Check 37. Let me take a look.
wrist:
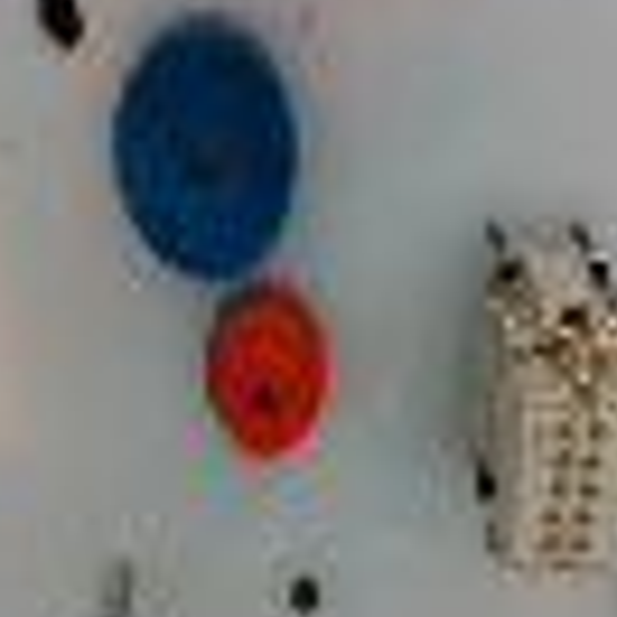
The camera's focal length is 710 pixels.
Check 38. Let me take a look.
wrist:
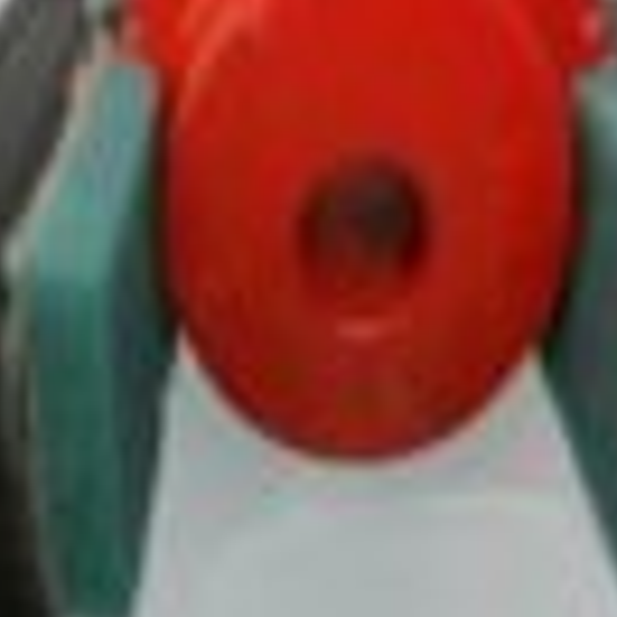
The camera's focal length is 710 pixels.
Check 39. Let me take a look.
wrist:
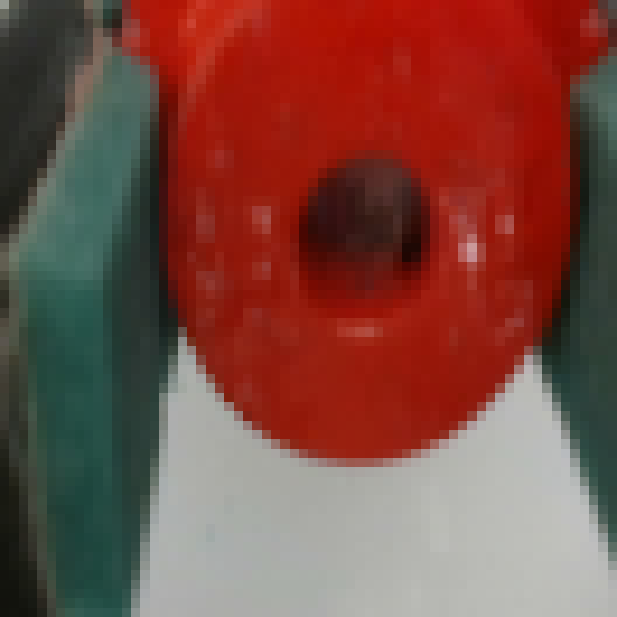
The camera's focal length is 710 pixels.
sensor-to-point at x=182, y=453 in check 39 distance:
331 mm
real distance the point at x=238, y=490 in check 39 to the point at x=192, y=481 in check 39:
24 mm
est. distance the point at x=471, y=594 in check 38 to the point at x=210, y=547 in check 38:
121 mm
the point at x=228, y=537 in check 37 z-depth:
331 mm
